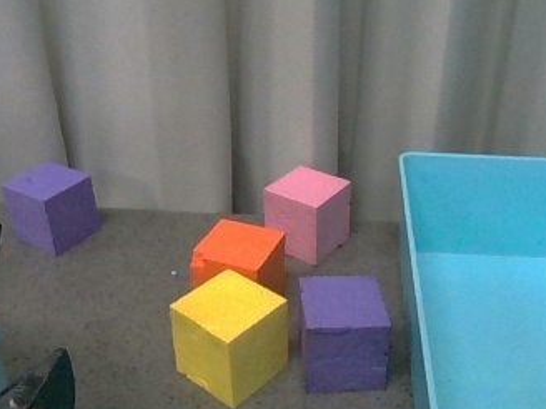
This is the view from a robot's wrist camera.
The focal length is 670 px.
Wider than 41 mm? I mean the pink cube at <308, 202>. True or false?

True.

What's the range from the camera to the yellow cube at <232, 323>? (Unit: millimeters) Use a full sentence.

The yellow cube at <232, 323> appears at a camera distance of 446 mm.

